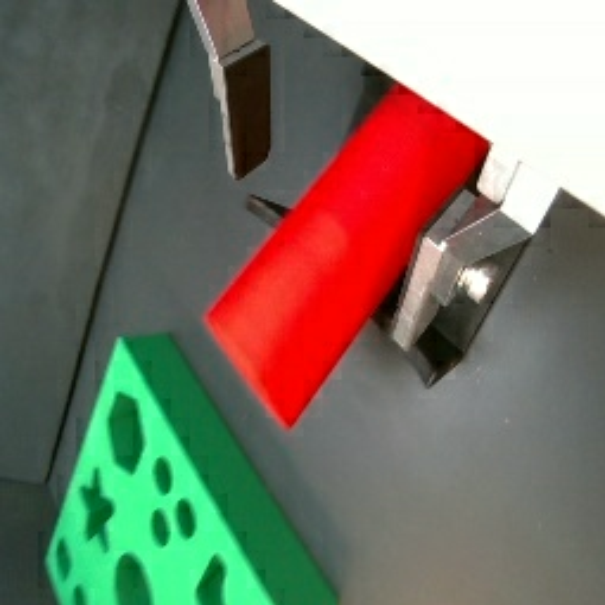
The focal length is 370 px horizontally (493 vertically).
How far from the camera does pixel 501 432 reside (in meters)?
0.207

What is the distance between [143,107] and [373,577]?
0.361 metres

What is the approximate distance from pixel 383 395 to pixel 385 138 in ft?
0.425

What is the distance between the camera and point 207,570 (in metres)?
0.262

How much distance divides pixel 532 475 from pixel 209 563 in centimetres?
21.1

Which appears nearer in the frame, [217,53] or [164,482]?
[217,53]

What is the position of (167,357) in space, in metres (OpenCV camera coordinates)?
(-0.121, 0.037, 0.330)

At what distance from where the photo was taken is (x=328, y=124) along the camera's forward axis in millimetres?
264

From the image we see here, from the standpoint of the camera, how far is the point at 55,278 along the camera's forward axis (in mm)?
394

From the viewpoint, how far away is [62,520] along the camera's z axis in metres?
0.364

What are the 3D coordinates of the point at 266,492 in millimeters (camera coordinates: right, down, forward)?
(-28, 111, 289)

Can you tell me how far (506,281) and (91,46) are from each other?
36.7cm

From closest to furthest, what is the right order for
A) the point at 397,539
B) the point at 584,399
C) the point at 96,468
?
the point at 584,399 < the point at 397,539 < the point at 96,468

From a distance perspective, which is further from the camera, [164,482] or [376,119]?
[164,482]

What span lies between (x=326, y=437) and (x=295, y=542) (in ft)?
0.212

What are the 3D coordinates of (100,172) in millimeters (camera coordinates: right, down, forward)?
(-203, -98, 368)

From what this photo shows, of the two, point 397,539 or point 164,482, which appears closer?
point 397,539

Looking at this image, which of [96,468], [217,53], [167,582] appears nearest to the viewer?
[217,53]

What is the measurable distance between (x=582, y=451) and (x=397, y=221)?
134 millimetres

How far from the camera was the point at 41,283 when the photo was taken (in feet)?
1.288

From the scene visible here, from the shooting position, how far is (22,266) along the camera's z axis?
1.258 feet

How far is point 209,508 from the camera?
0.256 m

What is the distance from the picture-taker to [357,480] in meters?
0.253
